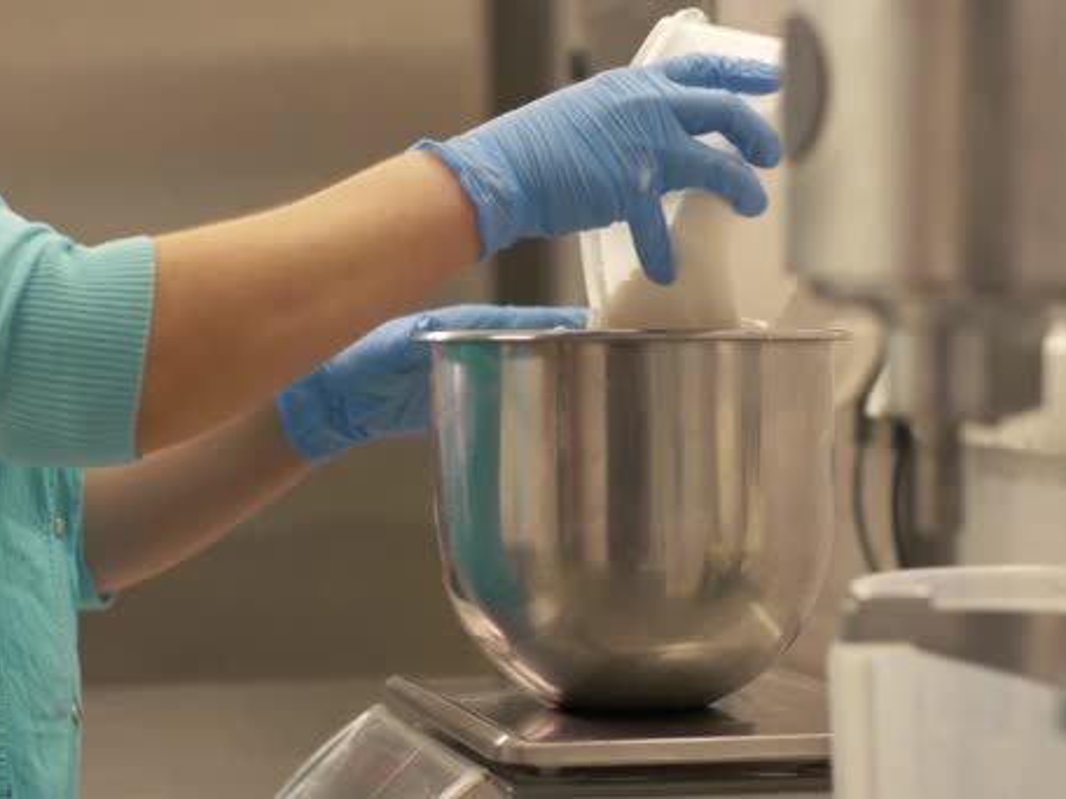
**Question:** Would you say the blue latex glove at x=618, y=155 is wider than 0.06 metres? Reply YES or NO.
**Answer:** YES

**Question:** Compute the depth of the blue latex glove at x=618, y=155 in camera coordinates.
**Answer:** Maybe 1.54 metres.

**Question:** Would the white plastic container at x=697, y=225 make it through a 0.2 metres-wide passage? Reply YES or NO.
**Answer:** YES

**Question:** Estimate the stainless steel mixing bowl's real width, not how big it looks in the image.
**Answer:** Around 0.21 metres across.

